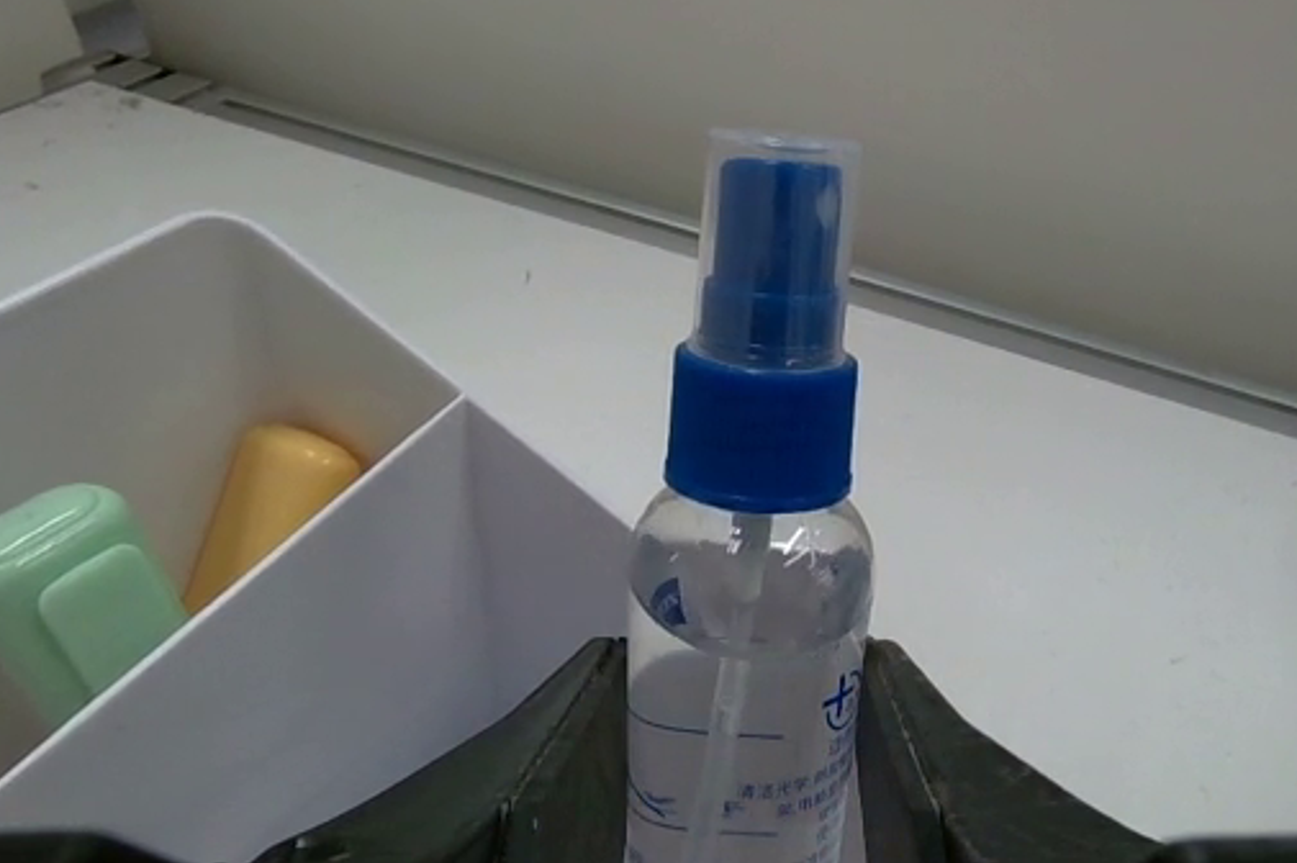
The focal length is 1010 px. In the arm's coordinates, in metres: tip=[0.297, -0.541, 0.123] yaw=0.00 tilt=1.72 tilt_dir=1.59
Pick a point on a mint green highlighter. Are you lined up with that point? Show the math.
Mint green highlighter: at (65, 586)
Where the gripper would land if lowered vertically: (748, 658)
Offset right in the picture ≈ -0.089 m
Offset up in the picture ≈ -0.008 m, after correcting for the viewing angle (in raw pixels, the point is above the landing spot)
Picture right, in the arm's axes = (cos(yaw), sin(yaw)) = (cos(0.00), sin(0.00)) = (1.000, 0.000)
Picture up, in the arm's axes = (-sin(yaw), cos(yaw)) = (0.000, 1.000)
Move = offset right * picture right + offset up * picture up = -0.089 * (1.000, 0.000) + (-0.008) * (0.000, 1.000) = (-0.089, -0.008) m
Target = tip + move = (0.297, -0.541) + (-0.089, -0.008) = (0.208, -0.549) m
Length of the move = sqrt((-0.089)^2 + (-0.008)^2) = 0.089 m
Lined up (within 0.02 m)? 0.089 >= 0.02, so no
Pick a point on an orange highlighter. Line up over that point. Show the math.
Orange highlighter: at (286, 471)
Where the gripper would land if lowered vertically: (748, 658)
Offset right in the picture ≈ -0.086 m
Offset up in the picture ≈ 0.047 m
Picture right, in the arm's axes = (cos(yaw), sin(yaw)) = (cos(0.00), sin(0.00)) = (1.000, 0.000)
Picture up, in the arm's axes = (-sin(yaw), cos(yaw)) = (0.000, 1.000)
Move = offset right * picture right + offset up * picture up = -0.086 * (1.000, 0.000) + 0.047 * (0.000, 1.000) = (-0.086, 0.047) m
Target = tip + move = (0.297, -0.541) + (-0.086, 0.047) = (0.211, -0.494) m
Length of the move = sqrt((-0.086)^2 + 0.047^2) = 0.098 m
Lined up to begin with (within 0.02 m)? 0.098 >= 0.02, so no
